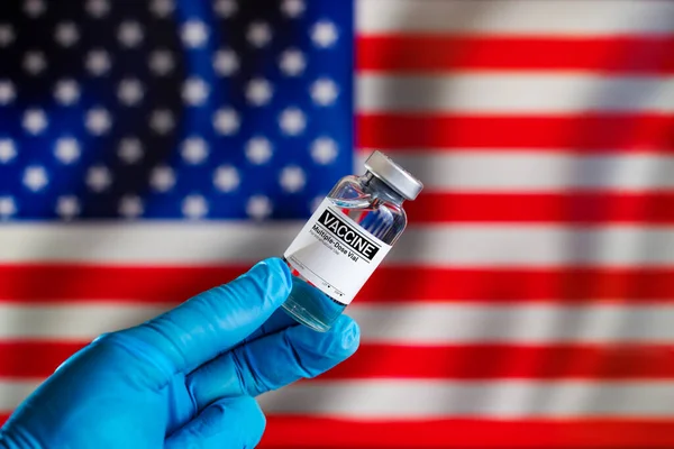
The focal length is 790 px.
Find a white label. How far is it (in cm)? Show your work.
Location: (335, 253)
Opposite edges: (303, 227), (366, 280)
Size in the image = √((366 - 303)² + (280 - 227)²) = 82 px
True size ≈ 2.6 cm
Distance = focal length × true size / size in the image = 790 × 2.6 / 82 = 25.0 cm
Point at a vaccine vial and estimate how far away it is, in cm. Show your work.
Location: (347, 239)
Opposite edges: (295, 318), (397, 165)
Size in the image = √((397 - 295)² + (318 - 165)²) = 184 px
True size ≈ 6.0 cm
Distance = focal length × true size / size in the image = 790 × 6.0 / 184 = 25.8 cm
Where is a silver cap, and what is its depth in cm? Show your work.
Location: (393, 175)
Opposite edges: (369, 157), (418, 193)
Size in the image = √((418 - 369)² + (193 - 157)²) = 61 px
True size ≈ 2.0 cm
Distance = focal length × true size / size in the image = 790 × 2.0 / 61 = 25.9 cm
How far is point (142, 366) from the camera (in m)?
0.25
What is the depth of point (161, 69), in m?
0.32
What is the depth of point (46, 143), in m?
0.32
